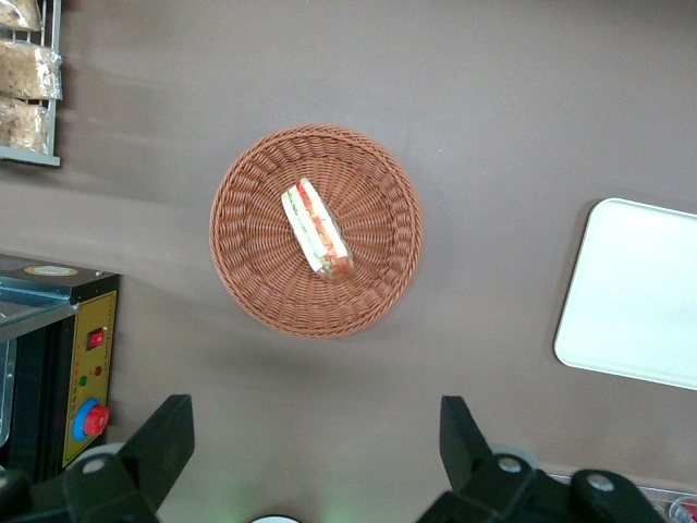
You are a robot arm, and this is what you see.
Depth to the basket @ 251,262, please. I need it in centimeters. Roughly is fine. 62 cm
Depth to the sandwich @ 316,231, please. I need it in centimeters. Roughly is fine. 53 cm
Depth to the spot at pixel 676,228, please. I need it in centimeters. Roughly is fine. 63 cm
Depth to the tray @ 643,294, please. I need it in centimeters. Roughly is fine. 65 cm
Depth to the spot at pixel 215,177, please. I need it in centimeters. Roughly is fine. 62 cm
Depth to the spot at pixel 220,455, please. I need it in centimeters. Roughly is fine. 68 cm
